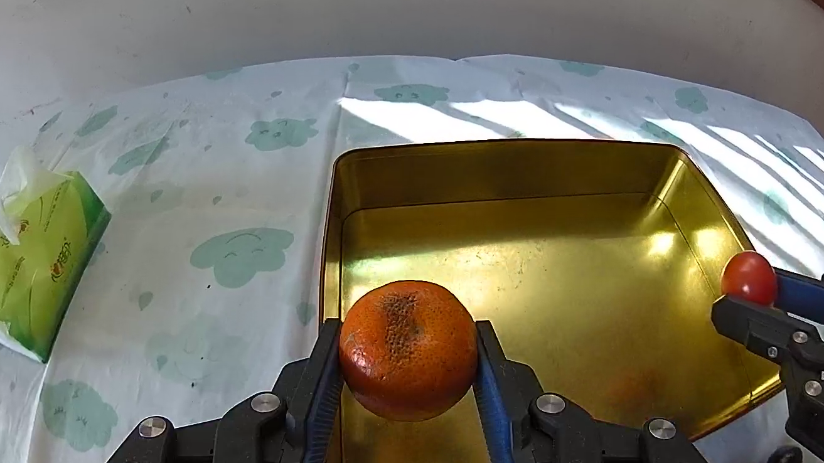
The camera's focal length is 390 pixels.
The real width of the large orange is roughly 1.4 inches.
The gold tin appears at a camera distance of 9.2 inches.
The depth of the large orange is 3.7 inches.
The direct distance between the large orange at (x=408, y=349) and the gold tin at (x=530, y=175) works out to 6.8 inches.
